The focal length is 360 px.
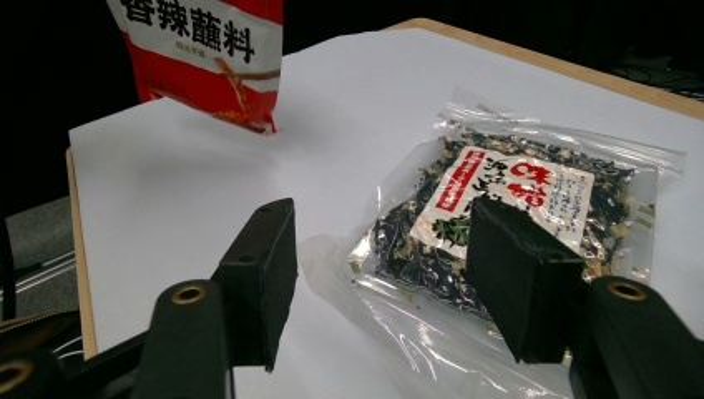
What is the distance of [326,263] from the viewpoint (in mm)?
253

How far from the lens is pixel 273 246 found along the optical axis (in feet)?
0.247

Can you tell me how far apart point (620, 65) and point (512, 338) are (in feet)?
7.177

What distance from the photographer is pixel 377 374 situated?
197 mm

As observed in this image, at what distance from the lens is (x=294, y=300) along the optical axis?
9.31 inches

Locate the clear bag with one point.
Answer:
(517, 200)

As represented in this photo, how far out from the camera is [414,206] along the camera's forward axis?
0.853 feet

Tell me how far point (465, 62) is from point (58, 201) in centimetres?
162.5

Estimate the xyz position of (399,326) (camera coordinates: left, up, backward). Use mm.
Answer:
(-28, -76, -215)

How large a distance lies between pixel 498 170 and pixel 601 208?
0.073 metres

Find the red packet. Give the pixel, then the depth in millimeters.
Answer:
(206, 57), 293 millimeters

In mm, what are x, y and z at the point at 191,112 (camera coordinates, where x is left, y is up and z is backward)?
(194, 106, -437)

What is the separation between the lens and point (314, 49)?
54.4 cm

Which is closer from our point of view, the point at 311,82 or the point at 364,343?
the point at 364,343

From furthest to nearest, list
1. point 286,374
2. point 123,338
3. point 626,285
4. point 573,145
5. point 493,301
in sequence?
point 573,145
point 123,338
point 286,374
point 493,301
point 626,285

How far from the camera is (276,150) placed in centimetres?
36.1

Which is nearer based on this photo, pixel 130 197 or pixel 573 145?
pixel 573 145

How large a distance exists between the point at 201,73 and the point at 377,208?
188 mm

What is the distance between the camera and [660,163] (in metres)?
0.276
